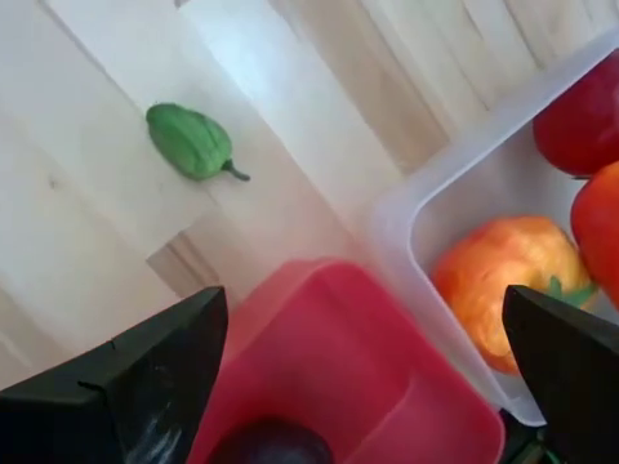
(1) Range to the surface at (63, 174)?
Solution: About 188 mm from the camera.
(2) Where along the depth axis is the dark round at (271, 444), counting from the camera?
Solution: That's 180 mm.
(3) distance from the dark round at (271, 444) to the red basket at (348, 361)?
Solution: 67 mm or so.
